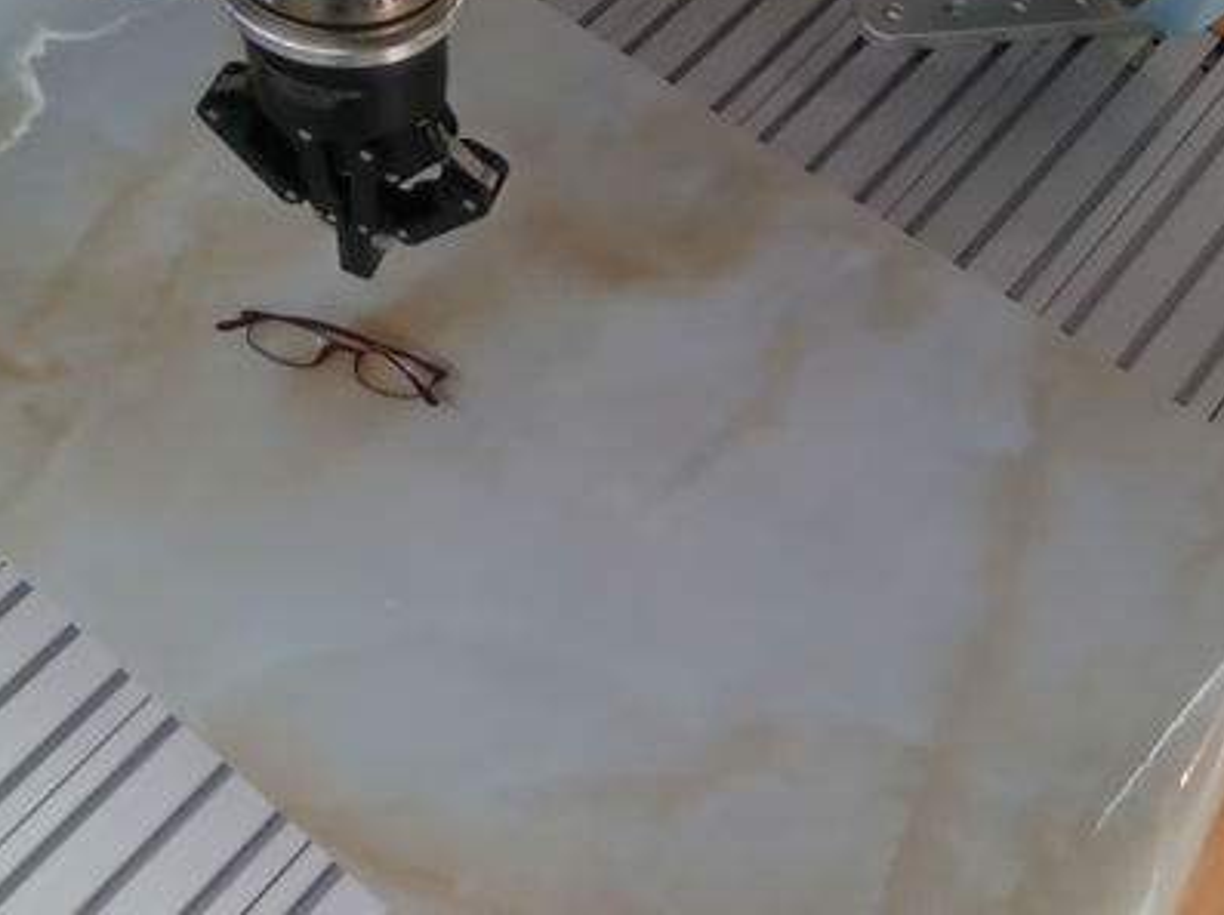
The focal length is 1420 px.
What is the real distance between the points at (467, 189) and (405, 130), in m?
0.035
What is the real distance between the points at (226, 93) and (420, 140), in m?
0.090
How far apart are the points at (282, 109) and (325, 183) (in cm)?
6.6
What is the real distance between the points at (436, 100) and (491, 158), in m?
0.046
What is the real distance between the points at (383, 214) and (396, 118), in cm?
8.7
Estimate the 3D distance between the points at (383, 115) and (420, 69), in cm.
2.2
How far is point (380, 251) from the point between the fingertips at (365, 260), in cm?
2.6
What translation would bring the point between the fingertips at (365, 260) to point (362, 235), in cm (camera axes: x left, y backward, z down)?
-0.7, 3.5, -0.8
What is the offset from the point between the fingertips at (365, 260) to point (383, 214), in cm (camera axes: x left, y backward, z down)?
-1.9, 4.7, -1.6
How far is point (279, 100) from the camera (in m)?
0.521
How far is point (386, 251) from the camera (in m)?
0.637
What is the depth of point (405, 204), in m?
0.610
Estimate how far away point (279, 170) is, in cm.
59.9
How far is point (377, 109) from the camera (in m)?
0.521
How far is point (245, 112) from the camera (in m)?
0.585
